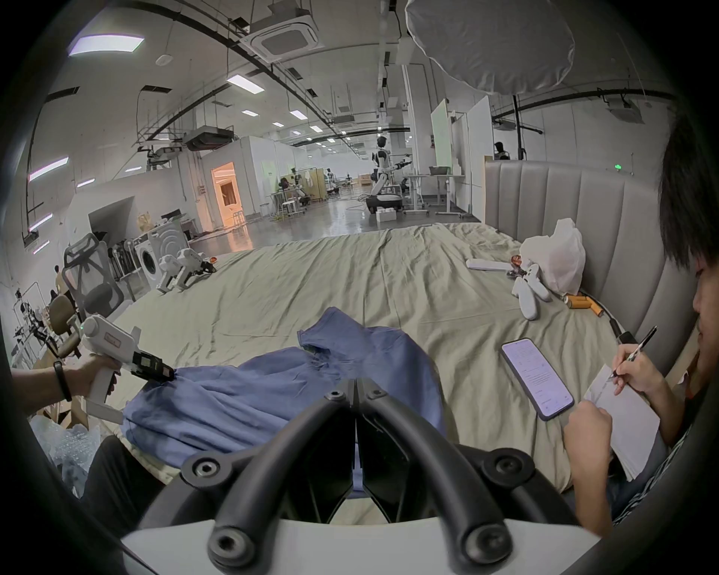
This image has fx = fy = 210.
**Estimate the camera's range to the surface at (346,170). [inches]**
Approx. 261 inches.

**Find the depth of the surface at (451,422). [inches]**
Approx. 9 inches.

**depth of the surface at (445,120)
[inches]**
Approx. 111 inches.

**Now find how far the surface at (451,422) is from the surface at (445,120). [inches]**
Approx. 171 inches.

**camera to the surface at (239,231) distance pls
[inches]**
Approx. 202 inches.

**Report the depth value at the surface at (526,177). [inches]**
Approx. 23 inches.

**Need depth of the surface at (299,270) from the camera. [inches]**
Approx. 30 inches.

